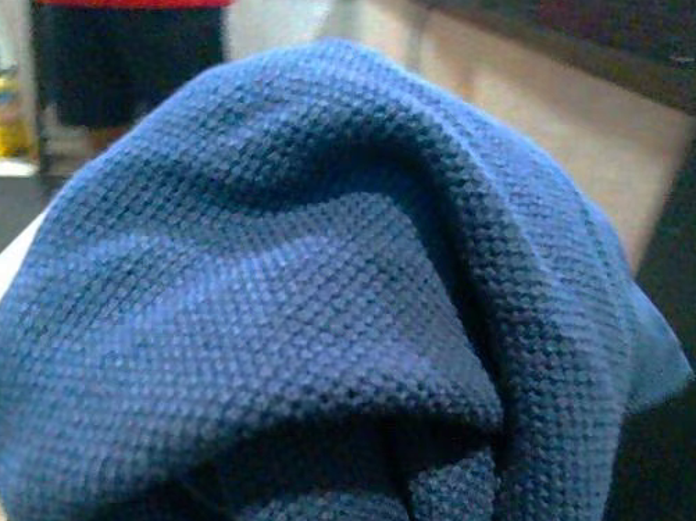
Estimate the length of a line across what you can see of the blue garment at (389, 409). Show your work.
True span ≈ 6.9 cm
Endpoints: (40, 230), (601, 519)
Apparent span = √((601 - 40)² + (519 - 230)²) = 631 px
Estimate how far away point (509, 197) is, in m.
0.064
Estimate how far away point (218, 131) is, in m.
0.062
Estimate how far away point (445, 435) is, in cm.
6.0
